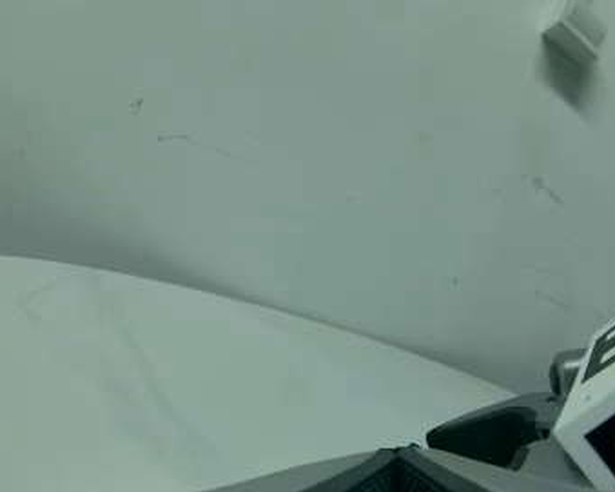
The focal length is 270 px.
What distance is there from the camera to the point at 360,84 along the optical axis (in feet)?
1.146

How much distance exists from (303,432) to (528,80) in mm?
532

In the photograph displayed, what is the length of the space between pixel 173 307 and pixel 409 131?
36.3 cm

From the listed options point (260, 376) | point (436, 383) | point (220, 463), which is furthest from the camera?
point (436, 383)

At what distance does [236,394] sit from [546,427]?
231 mm

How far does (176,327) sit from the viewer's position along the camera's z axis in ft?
0.957

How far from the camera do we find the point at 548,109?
12.16 inches

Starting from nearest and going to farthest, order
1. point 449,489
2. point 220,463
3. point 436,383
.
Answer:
1. point 449,489
2. point 220,463
3. point 436,383

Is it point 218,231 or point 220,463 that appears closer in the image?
point 220,463

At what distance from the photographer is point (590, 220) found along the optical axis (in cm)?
31.4

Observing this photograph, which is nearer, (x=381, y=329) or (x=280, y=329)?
(x=280, y=329)

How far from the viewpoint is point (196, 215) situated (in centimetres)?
39.7

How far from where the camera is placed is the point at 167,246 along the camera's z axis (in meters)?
0.408

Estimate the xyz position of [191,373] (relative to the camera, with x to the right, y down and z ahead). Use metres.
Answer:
(-0.108, 0.105, 0.231)

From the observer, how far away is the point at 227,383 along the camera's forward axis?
0.750 feet

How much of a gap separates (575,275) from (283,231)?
494 millimetres

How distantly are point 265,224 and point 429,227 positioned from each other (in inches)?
8.70

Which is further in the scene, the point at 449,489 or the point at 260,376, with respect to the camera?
the point at 260,376

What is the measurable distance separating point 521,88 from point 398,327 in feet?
1.351

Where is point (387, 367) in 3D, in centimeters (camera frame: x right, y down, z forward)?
(9.6, 15.4, 31.4)

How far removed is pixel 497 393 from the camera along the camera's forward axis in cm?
30.7

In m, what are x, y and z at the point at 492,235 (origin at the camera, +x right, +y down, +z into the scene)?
(0.265, -0.028, 0.346)

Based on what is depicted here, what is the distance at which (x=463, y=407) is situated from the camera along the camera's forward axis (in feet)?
0.841
